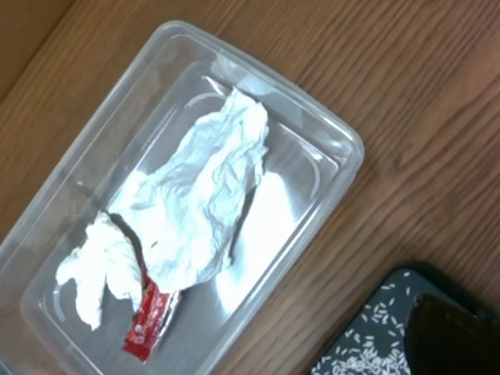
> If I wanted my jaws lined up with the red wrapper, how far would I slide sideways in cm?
left: 3.3
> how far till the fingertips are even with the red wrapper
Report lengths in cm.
21.9
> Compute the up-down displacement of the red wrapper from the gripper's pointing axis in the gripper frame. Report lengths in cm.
down: 22.3
